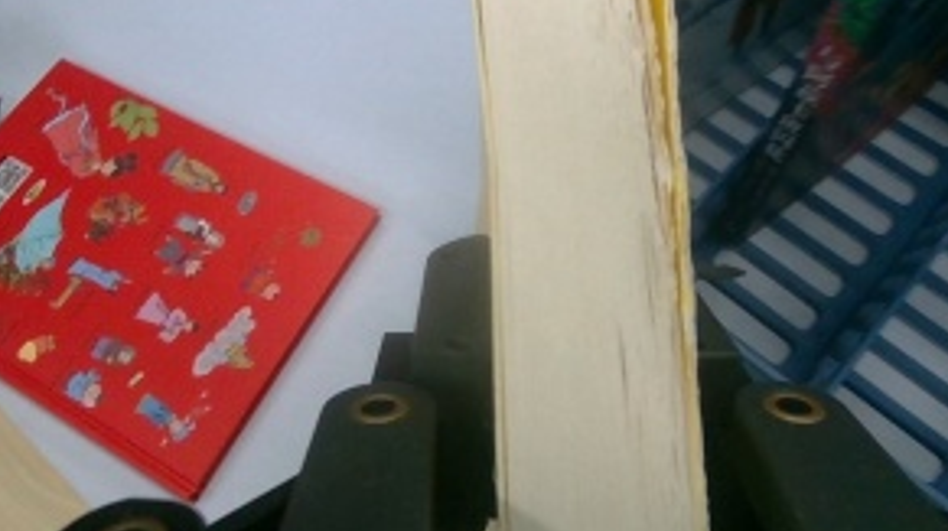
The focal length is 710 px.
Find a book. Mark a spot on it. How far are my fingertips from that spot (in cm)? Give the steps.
Where the fingertips would meet: pixel (533, 286), depth: about 11.2 cm
Book: pixel (122, 258), depth: about 39.0 cm
Forward = object depth - fingertip depth = 39.0 - 11.2 = 27.8 cm
Right of the fingertips: about -20.5 cm
Down from the fingertips: about 0.1 cm
Distance = sqrt(forward^2 + right^2 + down^2) = sqrt(27.8^2 + (-20.5)^2 + 0.1^2) = 34.5 cm
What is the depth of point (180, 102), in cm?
44.4
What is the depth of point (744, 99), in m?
0.412
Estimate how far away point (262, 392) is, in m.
0.359
